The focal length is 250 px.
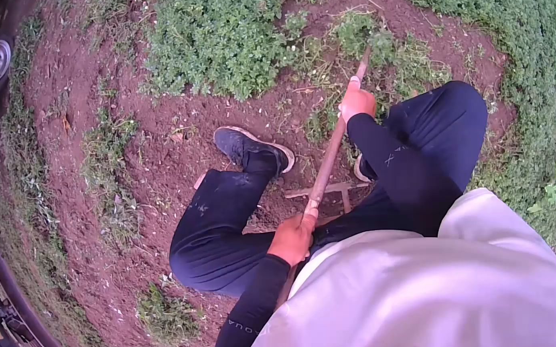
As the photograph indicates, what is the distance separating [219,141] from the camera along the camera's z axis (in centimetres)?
78.2

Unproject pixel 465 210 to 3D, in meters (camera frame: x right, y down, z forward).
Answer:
(0.207, 0.037, 0.213)

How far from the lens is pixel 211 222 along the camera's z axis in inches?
21.52

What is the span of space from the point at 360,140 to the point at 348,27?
247mm

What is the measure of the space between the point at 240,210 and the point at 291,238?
0.737 ft

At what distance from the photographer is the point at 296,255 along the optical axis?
0.396m

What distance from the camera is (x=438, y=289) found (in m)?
0.143

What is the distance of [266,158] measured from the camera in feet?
2.339

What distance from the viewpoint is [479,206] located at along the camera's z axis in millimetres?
205

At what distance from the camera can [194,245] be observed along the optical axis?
48.8 cm

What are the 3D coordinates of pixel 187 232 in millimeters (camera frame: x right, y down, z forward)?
(-212, 130, 534)

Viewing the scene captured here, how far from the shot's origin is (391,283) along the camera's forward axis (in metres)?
0.184

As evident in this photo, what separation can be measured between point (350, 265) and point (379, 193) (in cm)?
22.5

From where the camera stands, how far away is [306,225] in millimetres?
428

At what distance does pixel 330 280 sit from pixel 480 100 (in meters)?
0.413

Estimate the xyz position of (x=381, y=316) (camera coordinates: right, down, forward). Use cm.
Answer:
(8.0, 11.5, 16.0)

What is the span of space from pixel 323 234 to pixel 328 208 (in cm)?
39.2
